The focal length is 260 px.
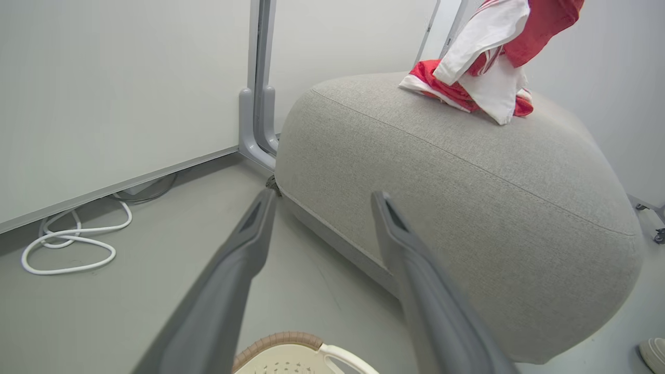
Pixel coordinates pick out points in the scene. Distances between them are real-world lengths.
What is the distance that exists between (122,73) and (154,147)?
6.40 inches

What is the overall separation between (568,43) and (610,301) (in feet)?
4.176

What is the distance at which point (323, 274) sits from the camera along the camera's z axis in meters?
0.533

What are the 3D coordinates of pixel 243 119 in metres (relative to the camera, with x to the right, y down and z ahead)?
(-0.244, -0.163, 0.698)

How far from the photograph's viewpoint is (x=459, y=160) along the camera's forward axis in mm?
325

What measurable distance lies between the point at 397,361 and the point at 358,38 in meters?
0.971

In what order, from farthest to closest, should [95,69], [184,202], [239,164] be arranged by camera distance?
[239,164]
[184,202]
[95,69]

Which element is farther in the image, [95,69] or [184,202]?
[184,202]

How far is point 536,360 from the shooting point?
13.22 inches

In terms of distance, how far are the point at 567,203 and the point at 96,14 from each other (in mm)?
693

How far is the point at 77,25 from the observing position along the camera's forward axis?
35.5cm

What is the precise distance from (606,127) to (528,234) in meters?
1.330

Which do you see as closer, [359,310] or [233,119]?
[359,310]

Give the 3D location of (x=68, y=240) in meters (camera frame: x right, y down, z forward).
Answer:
(-0.513, 0.122, 0.469)

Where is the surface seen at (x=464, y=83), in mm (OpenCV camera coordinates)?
(199, -144, 380)

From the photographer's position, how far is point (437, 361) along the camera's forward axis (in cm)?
5.0

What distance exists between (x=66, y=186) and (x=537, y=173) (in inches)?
29.57

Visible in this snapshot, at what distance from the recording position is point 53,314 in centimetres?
37.0

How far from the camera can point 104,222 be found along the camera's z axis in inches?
20.60

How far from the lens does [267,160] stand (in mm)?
720

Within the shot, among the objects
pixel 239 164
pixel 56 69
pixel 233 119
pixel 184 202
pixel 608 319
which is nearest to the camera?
pixel 608 319

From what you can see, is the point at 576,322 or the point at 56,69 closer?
the point at 576,322

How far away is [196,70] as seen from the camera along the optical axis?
0.535 m
